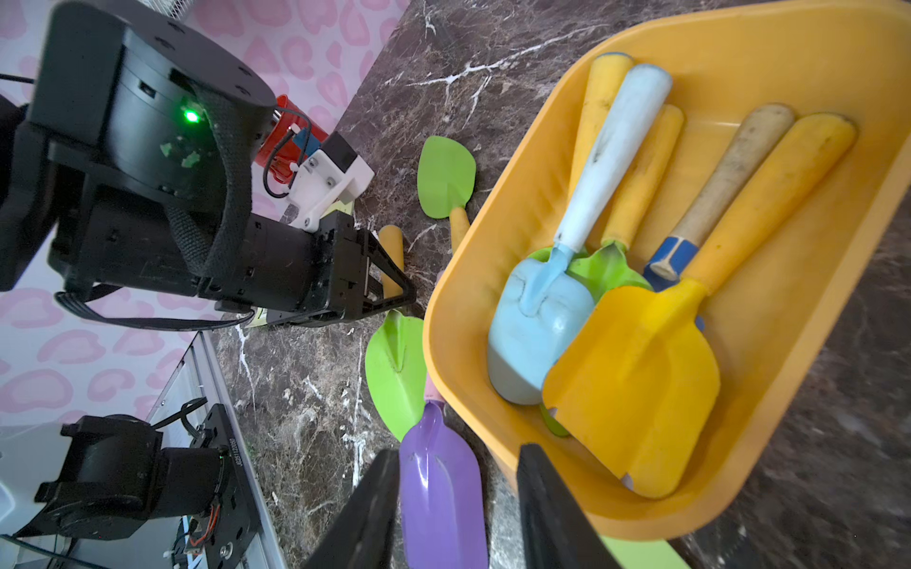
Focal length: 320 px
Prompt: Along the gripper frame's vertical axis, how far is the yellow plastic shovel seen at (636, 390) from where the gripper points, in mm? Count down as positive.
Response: 24

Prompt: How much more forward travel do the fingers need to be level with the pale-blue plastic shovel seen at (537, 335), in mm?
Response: 101

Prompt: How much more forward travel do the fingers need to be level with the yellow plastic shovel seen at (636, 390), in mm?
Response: 56

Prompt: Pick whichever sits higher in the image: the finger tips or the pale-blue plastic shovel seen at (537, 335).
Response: the pale-blue plastic shovel seen at (537, 335)

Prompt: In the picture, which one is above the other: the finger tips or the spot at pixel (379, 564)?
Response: the finger tips

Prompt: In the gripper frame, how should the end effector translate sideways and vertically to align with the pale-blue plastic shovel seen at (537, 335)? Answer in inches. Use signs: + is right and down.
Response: 2.0, 1.0

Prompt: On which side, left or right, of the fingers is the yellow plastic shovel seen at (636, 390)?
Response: right

